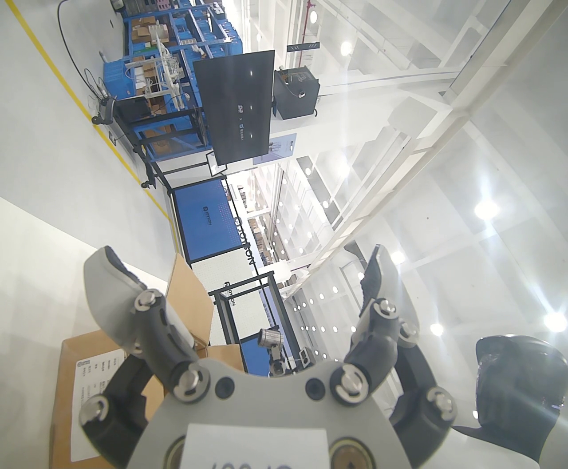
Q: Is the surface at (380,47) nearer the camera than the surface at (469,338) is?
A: yes
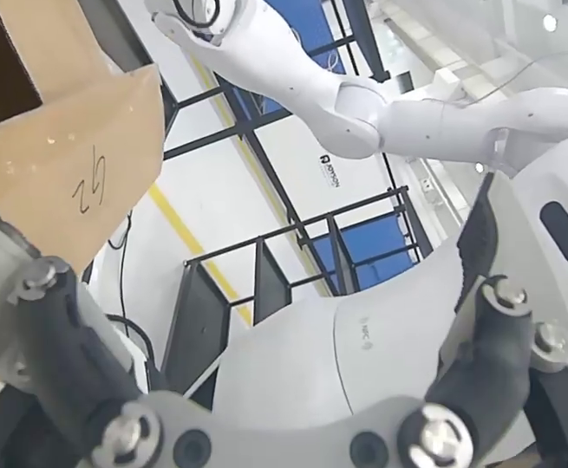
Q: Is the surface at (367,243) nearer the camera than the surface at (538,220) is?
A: no
